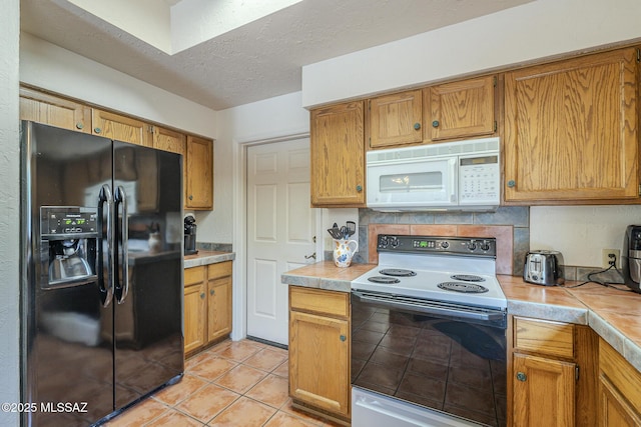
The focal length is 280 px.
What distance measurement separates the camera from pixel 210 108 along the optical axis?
9.51 feet

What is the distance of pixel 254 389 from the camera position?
204cm

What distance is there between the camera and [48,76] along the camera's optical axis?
5.73 feet

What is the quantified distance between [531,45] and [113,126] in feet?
9.05

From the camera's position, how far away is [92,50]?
6.02ft

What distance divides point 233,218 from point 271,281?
0.74m

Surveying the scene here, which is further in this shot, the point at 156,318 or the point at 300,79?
the point at 300,79

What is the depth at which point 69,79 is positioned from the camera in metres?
1.84

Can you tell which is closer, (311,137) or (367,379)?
(367,379)

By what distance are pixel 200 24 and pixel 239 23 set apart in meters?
0.33

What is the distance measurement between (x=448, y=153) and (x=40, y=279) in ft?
7.30

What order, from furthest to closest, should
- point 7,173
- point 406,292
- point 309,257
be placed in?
point 309,257 → point 406,292 → point 7,173

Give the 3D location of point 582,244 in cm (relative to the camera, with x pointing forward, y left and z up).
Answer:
(161, -150, -18)

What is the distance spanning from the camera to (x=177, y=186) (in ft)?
6.77

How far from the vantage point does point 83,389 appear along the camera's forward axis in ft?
5.06

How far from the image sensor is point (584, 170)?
4.63ft

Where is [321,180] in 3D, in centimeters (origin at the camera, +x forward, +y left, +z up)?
(206, 0, 24)

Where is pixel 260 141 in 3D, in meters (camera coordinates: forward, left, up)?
(2.77, 0.59, 0.71)

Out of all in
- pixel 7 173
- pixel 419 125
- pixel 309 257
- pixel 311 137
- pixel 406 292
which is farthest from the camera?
pixel 309 257

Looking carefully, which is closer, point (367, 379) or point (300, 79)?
point (367, 379)

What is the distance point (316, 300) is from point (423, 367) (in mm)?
663

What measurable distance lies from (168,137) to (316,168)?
1.49 m

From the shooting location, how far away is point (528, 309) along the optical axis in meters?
1.24
